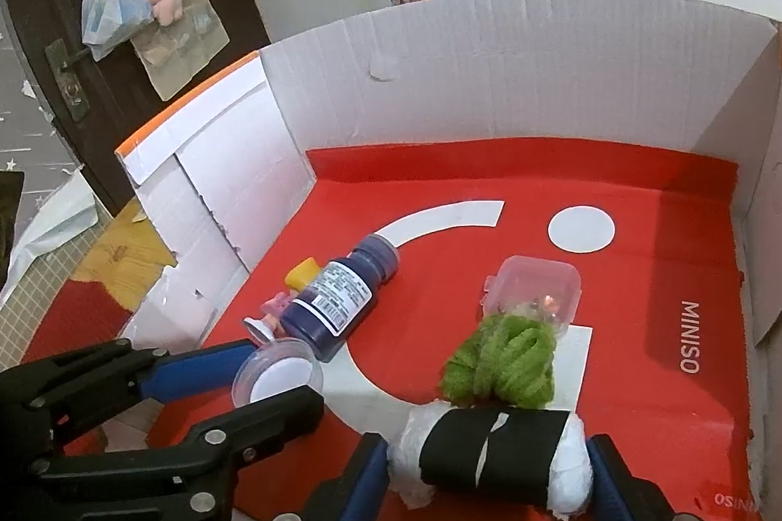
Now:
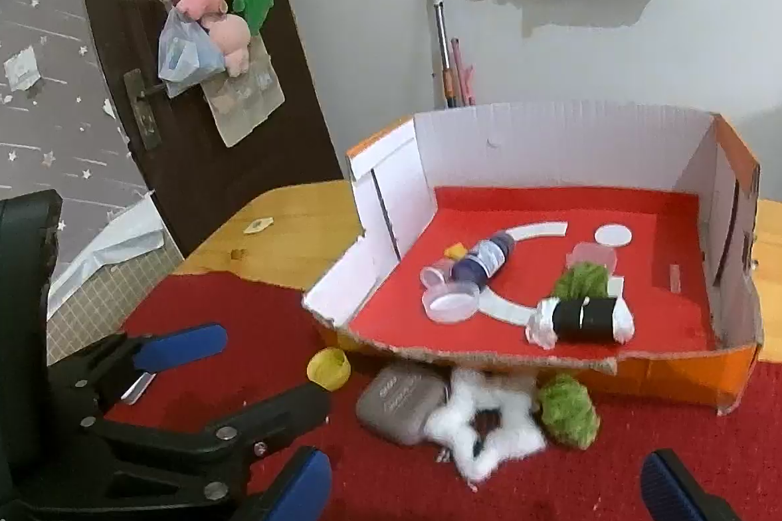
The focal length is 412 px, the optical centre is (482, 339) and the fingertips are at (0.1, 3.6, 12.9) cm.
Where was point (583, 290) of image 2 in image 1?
[498, 389]
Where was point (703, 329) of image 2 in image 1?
[731, 483]
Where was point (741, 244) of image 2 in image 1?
out of view
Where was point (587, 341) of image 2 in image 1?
[495, 501]
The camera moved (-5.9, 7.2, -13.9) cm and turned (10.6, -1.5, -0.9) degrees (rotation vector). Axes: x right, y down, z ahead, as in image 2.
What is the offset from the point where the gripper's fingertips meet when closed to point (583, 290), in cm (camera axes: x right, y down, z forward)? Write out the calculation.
Same point in image 1: (498, 389)
Lens distortion: small
Without the rotation = (498, 389) rotated by (-10.6, 1.5, 0.9) degrees = (508, 470)
Disparity in y = 470 − 290 = 180 px
Pixels from centre = 470 − 339 = 131 px
Depth = (focal length × move down − pixels from centre × move ahead) ÷ disparity = (412 × 7.2 − 131 × (-13.9)) ÷ 180 = (2966.4 − (-1820.9)) ÷ 180 = 4787.3 ÷ 180 = 26.6 cm
Right of the camera ≈ 6.7 cm
Down from the camera ≈ -3.2 cm
Offset = (right, down, depth) − fingertips = (6.7, -3.2, 26.6) − (0.1, 3.6, 12.9) = (6.6, -6.8, 13.7) cm
Is that point where the fingertips would close? no
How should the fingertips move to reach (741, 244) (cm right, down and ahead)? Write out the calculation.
Same point in image 1: out of view, so can't triangulate
Depth by eye ≈ 21.6 cm
Right of the camera ≈ 16.2 cm
Down from the camera ≈ -5.9 cm
Offset = (right, down, depth) − fingertips = (16.2, -5.9, 21.6) − (0.1, 3.6, 12.9) = (16.1, -9.5, 8.7) cm
Is that point where the fingertips would close? no
